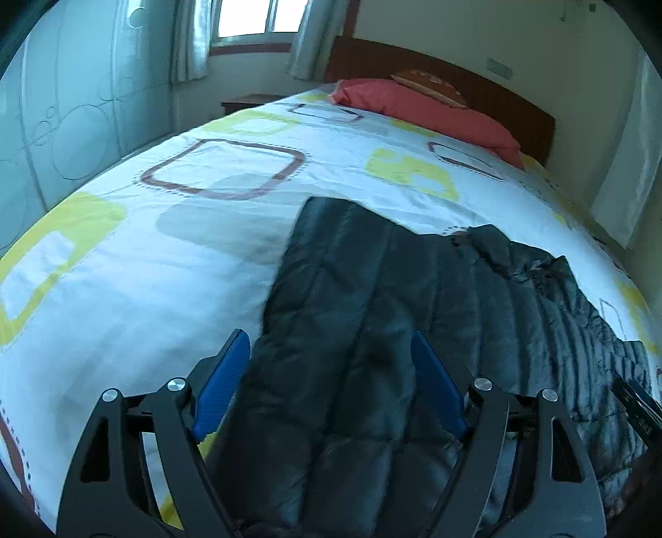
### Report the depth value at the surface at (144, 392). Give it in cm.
11.5

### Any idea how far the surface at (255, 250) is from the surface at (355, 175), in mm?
234

